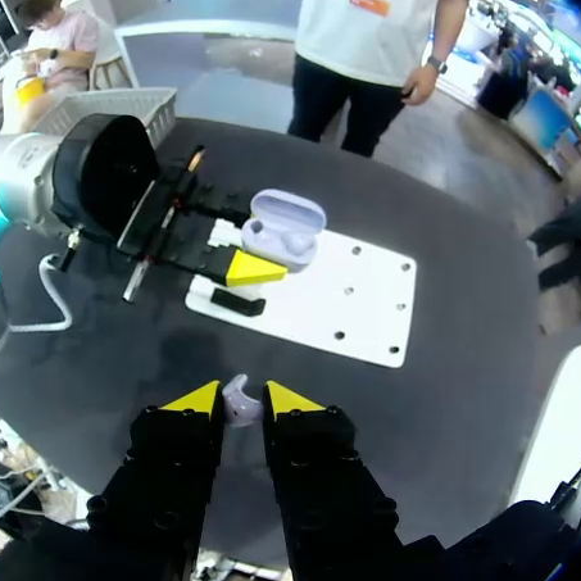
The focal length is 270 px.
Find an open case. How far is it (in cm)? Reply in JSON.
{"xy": [284, 225], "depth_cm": 17.1}
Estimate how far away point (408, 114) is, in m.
1.445
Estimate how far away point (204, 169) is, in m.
0.405
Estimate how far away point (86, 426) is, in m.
0.295
